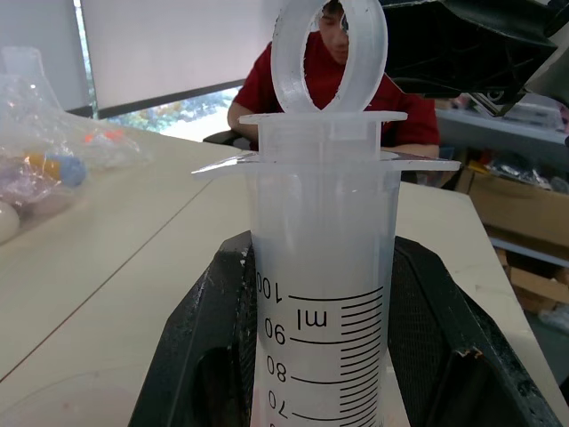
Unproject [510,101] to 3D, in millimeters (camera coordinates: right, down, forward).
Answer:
(73, -36, 110)

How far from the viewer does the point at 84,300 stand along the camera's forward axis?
0.956 feet

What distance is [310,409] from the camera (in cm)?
8.4

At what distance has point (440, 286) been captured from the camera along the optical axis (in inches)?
2.72

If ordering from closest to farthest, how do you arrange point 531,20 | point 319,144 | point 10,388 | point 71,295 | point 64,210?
point 319,144 → point 531,20 → point 10,388 → point 71,295 → point 64,210

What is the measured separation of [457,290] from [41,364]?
0.278 meters

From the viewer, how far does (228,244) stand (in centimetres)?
8.7

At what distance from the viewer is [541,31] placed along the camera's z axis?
10.5 centimetres

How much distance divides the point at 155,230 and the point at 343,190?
349 millimetres

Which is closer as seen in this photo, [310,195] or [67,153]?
[310,195]

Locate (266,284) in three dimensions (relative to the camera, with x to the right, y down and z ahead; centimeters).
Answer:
(-0.4, 1.6, 8.2)

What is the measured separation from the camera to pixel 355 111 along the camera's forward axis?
0.248ft

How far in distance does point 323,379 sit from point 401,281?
1.15 inches

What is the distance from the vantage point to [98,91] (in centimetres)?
85.7

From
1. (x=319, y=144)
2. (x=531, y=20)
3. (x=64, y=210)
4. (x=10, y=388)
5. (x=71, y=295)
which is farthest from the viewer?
(x=64, y=210)

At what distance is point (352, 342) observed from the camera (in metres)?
0.079

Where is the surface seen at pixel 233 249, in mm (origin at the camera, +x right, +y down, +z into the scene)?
(-12, 8, 84)

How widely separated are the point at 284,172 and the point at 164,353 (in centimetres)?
4.2

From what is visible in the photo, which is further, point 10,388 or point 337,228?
point 10,388

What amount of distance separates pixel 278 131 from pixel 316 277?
0.033m

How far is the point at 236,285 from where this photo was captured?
72 mm

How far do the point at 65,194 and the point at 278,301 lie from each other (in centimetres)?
35.2

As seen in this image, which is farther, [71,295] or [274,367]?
[71,295]
